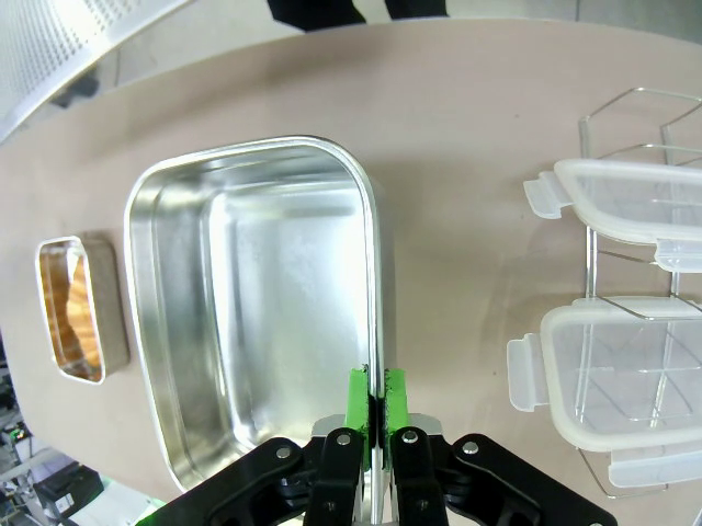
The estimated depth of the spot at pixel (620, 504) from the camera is 31 cm.
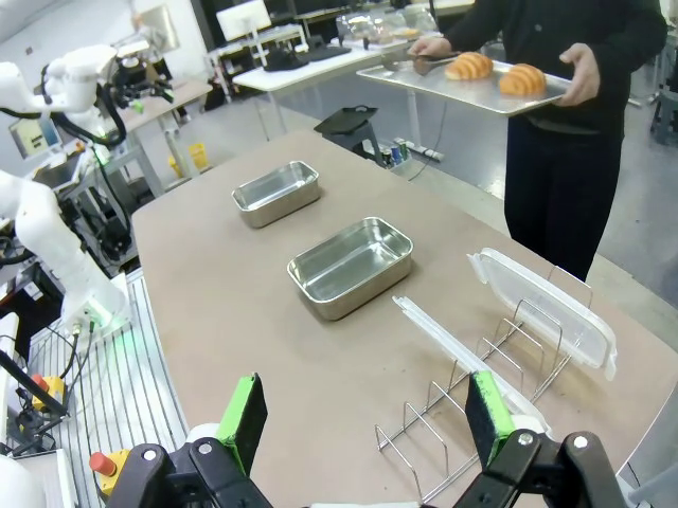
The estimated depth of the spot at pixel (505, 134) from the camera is 265 cm.
